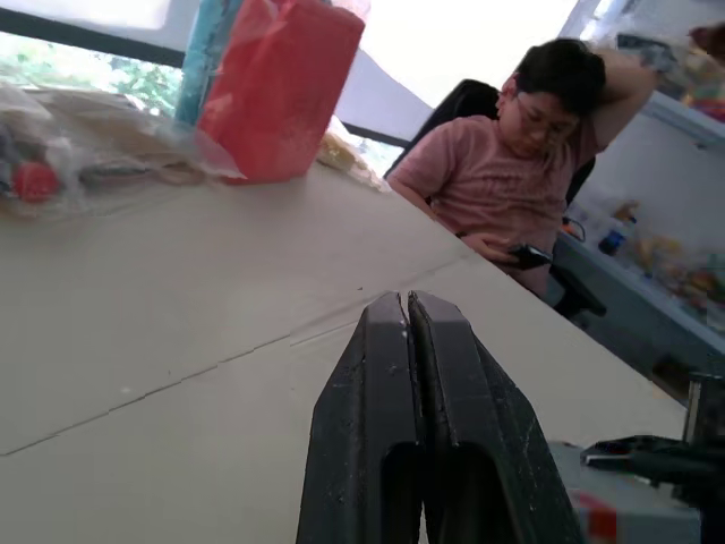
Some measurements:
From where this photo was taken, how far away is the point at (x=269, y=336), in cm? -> 34.7 centimeters
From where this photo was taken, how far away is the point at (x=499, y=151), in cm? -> 100.6 centimeters
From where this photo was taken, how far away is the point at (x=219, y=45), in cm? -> 49.2 centimeters
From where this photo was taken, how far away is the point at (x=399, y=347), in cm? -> 7.4 centimeters
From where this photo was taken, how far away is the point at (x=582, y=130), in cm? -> 97.2 centimeters
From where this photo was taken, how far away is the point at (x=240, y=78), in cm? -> 48.2 centimeters
